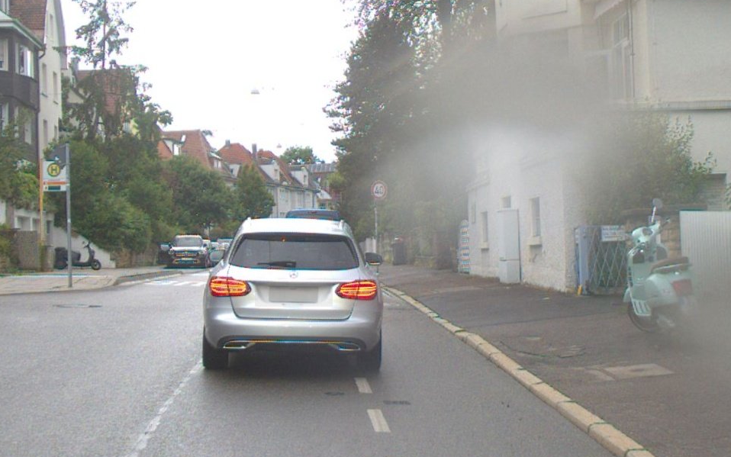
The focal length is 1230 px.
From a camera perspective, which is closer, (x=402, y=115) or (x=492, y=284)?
(x=492, y=284)

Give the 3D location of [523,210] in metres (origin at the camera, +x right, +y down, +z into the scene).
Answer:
(3.14, -0.33, 24.43)

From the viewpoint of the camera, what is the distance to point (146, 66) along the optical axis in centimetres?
6720

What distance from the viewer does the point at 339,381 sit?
1135cm

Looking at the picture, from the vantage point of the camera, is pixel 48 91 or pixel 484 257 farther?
pixel 48 91

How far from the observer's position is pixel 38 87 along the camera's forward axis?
217 feet

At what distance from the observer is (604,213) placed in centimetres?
2006

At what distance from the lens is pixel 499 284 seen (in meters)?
24.2

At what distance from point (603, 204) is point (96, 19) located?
50262 mm

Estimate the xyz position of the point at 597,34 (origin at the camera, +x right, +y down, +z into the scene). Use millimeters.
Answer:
(4587, -3646, 24192)

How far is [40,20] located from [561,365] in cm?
5939

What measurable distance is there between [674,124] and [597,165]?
6.59ft

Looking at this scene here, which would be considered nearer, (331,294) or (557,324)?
(331,294)

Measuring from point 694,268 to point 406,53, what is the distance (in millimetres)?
21896

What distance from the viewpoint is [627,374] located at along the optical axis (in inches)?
436

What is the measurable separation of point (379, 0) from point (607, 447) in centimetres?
2632

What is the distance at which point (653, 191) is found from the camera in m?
20.0

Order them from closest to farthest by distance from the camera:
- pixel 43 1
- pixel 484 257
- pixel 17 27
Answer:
pixel 484 257
pixel 17 27
pixel 43 1

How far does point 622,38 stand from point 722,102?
2.93m

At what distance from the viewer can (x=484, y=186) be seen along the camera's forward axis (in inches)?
1155

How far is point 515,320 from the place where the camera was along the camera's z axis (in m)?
16.8

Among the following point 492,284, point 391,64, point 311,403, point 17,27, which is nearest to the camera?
point 311,403

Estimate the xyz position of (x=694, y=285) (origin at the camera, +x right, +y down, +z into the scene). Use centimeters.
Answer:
(332, 55, 1237)
